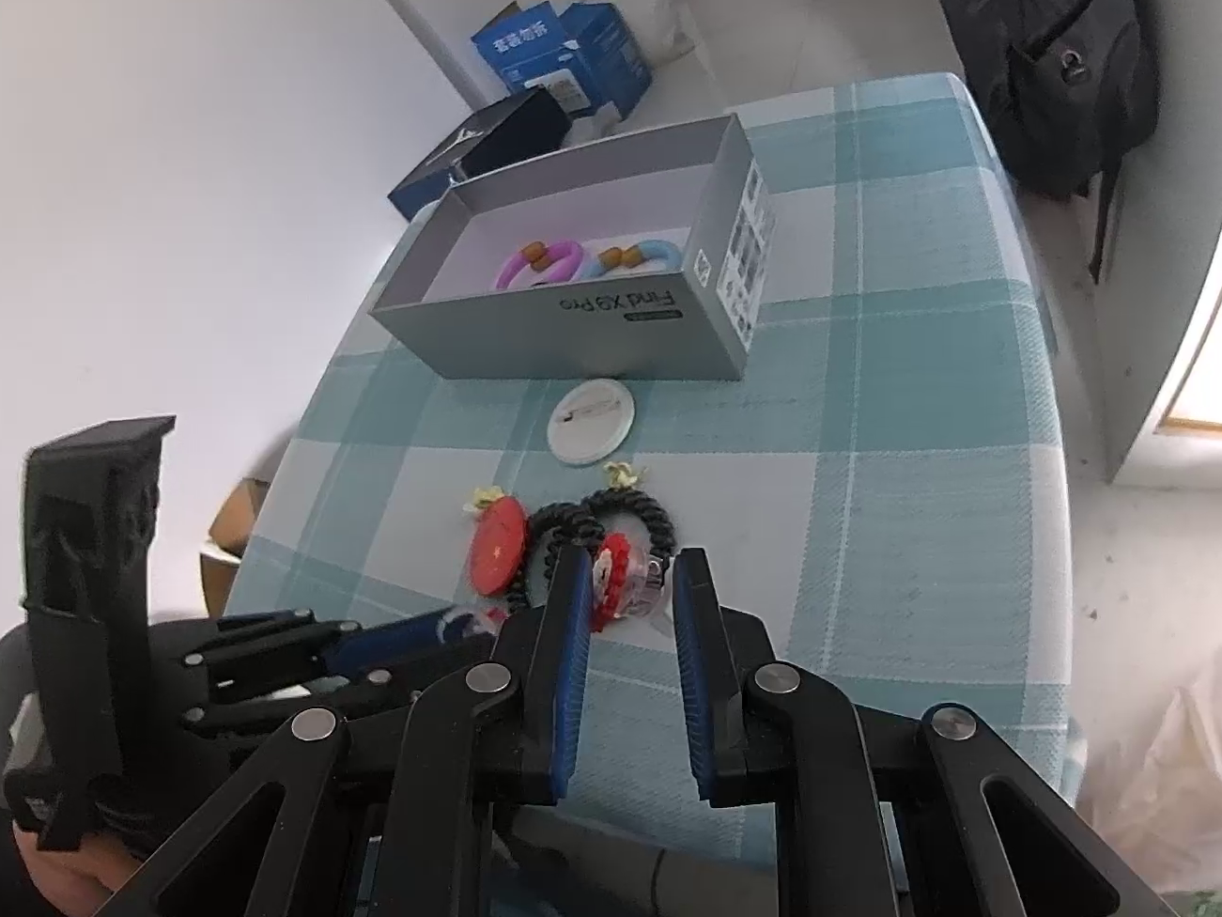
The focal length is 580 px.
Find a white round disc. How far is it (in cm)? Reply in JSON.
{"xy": [589, 426], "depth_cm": 24.8}
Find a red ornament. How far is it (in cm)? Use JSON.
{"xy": [501, 536], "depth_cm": 22.1}
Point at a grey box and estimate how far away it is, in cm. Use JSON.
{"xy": [558, 341], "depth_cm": 24.2}
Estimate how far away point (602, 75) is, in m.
1.264
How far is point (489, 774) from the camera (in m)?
0.060
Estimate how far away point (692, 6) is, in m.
1.733
